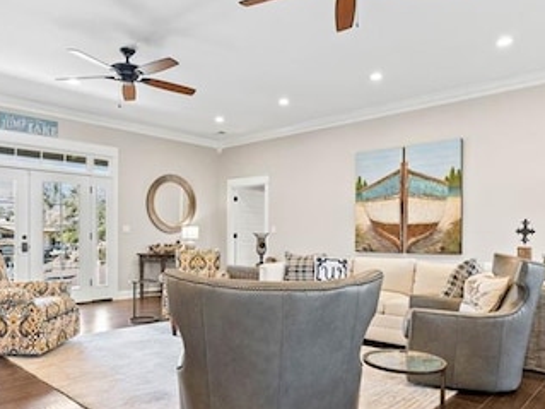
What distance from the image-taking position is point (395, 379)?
3.35m

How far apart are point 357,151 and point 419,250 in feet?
5.96

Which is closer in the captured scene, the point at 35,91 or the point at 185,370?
the point at 185,370

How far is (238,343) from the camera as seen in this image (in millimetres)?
1504

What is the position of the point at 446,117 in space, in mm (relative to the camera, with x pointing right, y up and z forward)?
(2338, 1139, 6127)

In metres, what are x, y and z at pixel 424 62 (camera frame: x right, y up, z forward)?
(1.67, 1.53, 5.05)

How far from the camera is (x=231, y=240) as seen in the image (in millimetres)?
8833

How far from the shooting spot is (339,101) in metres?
6.56

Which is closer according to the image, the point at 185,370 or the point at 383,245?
the point at 185,370

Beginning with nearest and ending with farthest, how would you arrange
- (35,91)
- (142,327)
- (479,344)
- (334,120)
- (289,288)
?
(289,288)
(479,344)
(142,327)
(35,91)
(334,120)

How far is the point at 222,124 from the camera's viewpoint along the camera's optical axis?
7.80m

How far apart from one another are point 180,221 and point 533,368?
6.35 metres

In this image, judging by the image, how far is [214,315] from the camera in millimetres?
1512

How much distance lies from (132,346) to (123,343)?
0.59 ft

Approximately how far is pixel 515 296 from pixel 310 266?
2210 mm

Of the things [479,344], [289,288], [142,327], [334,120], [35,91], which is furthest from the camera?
[334,120]

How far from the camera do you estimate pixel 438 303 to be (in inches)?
145

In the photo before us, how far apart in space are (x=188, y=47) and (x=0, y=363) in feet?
11.4

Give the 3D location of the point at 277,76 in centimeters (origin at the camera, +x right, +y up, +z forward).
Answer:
(5, 152, 551)

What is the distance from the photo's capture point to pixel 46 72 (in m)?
5.33

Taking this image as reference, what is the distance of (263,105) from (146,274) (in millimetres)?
3577

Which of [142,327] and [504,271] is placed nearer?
[504,271]

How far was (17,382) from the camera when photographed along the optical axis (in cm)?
322
